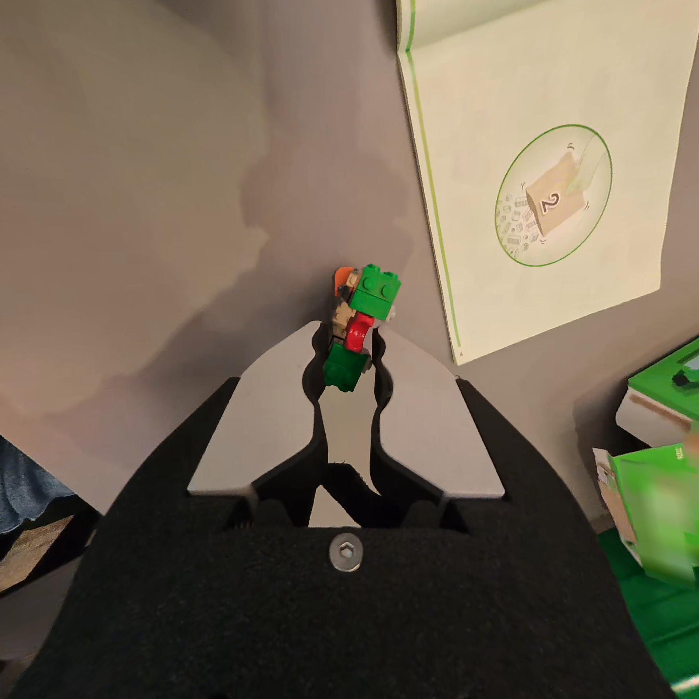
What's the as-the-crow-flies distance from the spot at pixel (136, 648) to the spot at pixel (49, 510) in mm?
641
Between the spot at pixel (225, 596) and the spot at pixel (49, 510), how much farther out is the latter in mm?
413
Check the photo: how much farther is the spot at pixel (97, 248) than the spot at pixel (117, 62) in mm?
30
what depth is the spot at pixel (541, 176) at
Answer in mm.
191
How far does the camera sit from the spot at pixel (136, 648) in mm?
40
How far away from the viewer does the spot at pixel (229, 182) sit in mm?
167
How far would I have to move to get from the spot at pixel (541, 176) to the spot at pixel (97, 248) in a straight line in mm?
277
